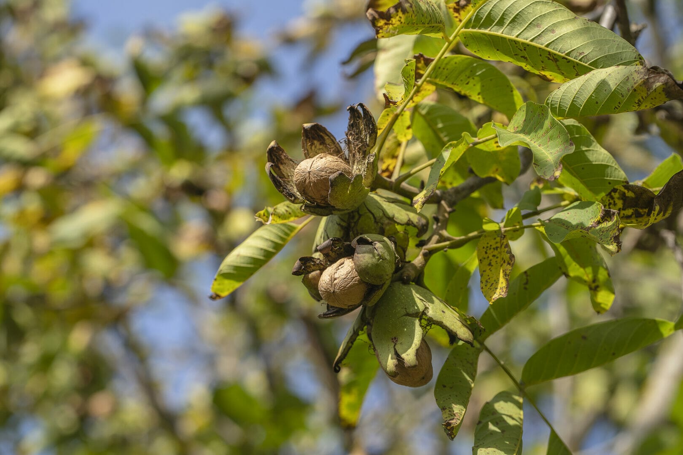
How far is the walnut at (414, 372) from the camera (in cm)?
90.2
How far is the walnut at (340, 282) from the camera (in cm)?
91.2
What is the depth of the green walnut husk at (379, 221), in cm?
95.5
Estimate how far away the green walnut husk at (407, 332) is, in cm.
91.0
